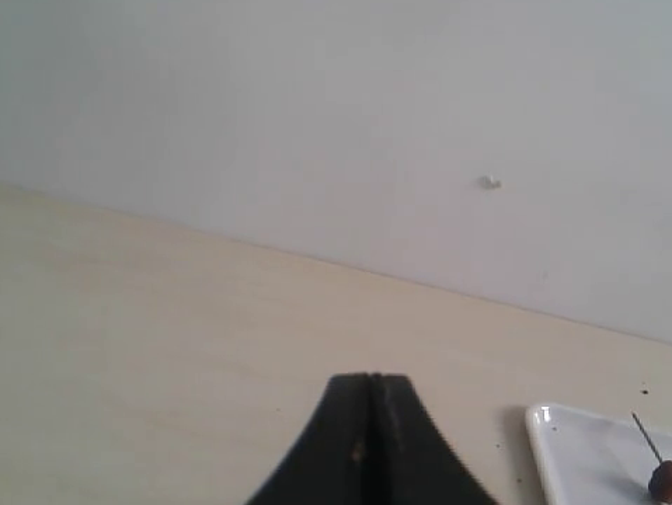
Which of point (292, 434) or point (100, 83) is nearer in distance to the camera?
point (292, 434)

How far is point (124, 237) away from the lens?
65.6 centimetres

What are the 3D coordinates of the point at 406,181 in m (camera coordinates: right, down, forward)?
(0.068, -0.069, 0.663)

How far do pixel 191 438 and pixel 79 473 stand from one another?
69mm

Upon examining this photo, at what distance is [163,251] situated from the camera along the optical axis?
64.8cm

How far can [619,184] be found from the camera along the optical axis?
2.134 feet

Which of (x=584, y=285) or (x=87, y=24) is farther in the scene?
(x=584, y=285)

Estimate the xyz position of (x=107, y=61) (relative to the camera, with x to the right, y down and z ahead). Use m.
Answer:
(-0.203, -0.171, 0.626)

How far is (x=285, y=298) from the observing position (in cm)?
62.3

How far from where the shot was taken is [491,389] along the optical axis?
56.7 centimetres

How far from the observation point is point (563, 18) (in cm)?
58.7

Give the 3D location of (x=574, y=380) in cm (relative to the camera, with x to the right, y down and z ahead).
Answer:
(21.3, 11.5, 61.2)

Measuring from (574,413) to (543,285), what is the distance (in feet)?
0.60

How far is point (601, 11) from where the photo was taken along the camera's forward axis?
0.58m

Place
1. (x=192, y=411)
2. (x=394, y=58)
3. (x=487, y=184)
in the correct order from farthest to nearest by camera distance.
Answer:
(x=487, y=184)
(x=394, y=58)
(x=192, y=411)

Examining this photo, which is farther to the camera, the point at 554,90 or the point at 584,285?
the point at 584,285

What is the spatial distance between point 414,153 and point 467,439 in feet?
0.90

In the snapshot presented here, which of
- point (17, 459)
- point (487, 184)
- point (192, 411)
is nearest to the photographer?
point (17, 459)

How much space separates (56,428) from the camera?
0.42 m

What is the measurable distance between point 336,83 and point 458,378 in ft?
0.93

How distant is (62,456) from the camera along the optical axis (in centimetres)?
40.2

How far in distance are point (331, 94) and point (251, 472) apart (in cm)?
34.7

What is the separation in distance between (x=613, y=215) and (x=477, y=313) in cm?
16.4
